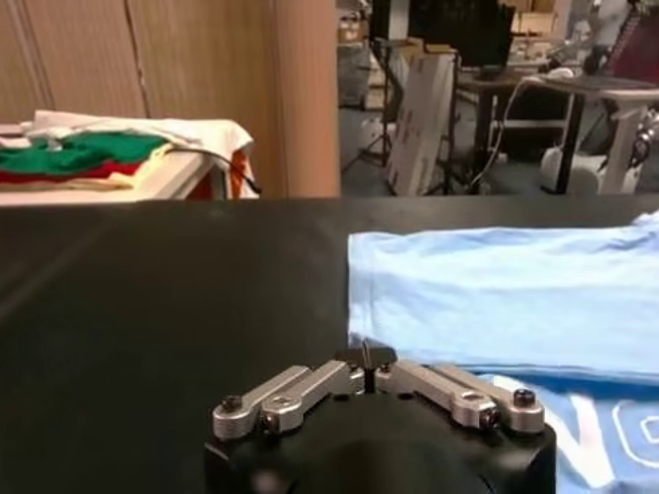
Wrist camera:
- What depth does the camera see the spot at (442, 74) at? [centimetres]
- About 226.2 centimetres.
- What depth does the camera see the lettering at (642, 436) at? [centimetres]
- About 25.5 centimetres.
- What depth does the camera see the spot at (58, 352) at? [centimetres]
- About 33.6 centimetres.
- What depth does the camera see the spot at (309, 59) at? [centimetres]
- About 152.8 centimetres.
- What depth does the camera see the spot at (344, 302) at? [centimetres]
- About 40.6 centimetres.
